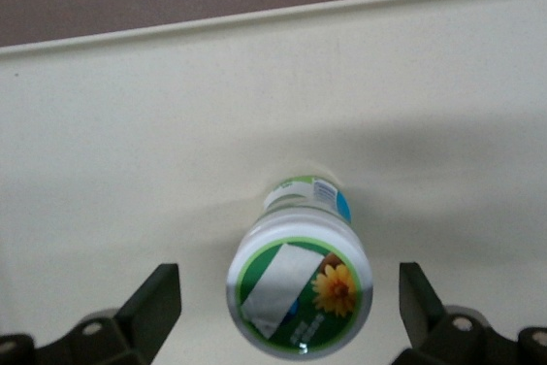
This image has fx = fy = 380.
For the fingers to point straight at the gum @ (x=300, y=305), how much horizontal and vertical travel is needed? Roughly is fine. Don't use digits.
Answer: Right by four millimetres; down by six millimetres
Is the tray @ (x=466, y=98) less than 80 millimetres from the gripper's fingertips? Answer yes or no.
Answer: No
